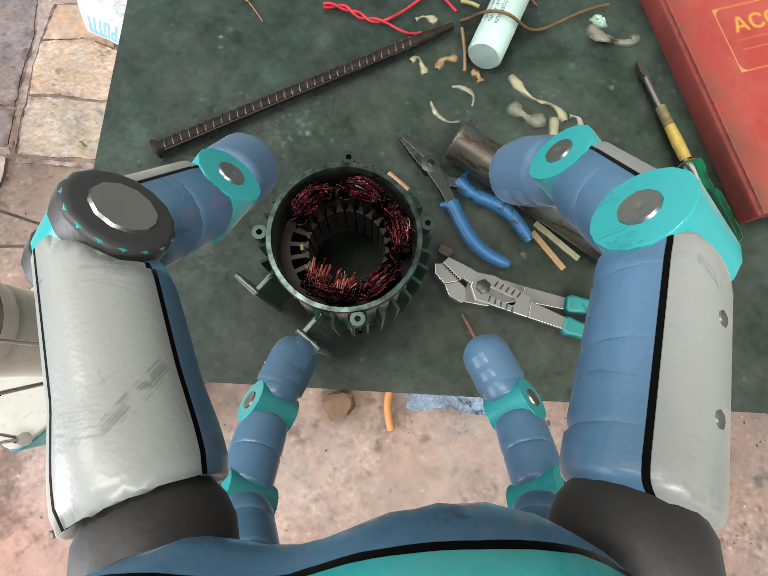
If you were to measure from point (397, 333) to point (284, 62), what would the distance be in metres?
0.264

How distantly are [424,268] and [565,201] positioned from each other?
0.200m

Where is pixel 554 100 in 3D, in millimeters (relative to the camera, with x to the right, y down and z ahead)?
(154, -170, 395)

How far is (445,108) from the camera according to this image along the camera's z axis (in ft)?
1.280

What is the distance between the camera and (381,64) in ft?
1.302

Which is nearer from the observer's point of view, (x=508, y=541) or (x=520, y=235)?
(x=508, y=541)

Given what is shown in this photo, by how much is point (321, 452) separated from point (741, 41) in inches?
43.23

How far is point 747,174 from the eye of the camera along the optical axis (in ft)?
1.185

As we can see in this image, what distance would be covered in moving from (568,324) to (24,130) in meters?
1.592

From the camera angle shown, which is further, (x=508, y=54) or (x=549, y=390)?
(x=508, y=54)

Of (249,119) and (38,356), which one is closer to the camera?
(249,119)

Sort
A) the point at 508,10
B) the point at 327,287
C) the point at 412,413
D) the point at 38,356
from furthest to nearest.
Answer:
the point at 412,413, the point at 38,356, the point at 508,10, the point at 327,287

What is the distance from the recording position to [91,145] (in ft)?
4.176

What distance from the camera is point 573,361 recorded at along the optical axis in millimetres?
350

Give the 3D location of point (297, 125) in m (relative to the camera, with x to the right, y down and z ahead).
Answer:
(-0.076, -0.142, 0.382)

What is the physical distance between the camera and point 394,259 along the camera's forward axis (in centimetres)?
27.9

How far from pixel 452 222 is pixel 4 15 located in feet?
5.754

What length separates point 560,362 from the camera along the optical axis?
35.0cm

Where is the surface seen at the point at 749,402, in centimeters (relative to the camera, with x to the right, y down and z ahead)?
(29.2, 9.1, 34.9)

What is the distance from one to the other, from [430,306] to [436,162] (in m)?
0.123

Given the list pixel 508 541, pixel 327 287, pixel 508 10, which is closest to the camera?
pixel 508 541

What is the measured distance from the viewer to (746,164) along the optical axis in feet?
1.190

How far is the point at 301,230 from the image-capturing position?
0.976ft
